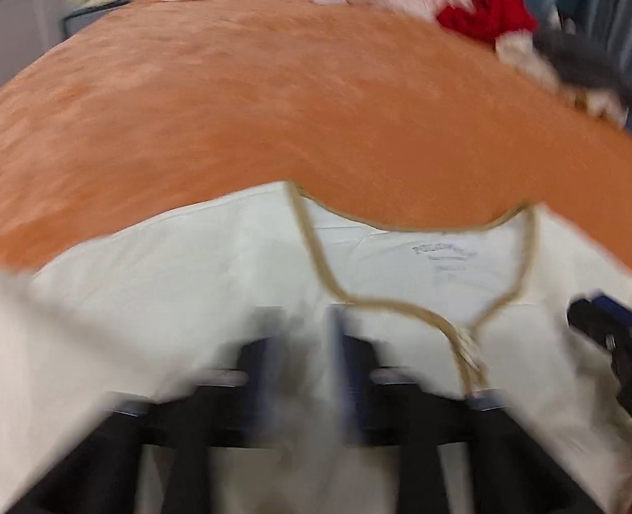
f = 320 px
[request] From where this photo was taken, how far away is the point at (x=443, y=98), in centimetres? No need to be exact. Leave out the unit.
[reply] 33
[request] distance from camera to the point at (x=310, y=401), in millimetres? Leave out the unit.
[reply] 111
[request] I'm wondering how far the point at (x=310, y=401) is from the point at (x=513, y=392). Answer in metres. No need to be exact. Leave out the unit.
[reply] 0.10
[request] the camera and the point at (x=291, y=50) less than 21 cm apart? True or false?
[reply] false
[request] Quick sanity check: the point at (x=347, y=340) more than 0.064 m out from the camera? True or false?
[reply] true
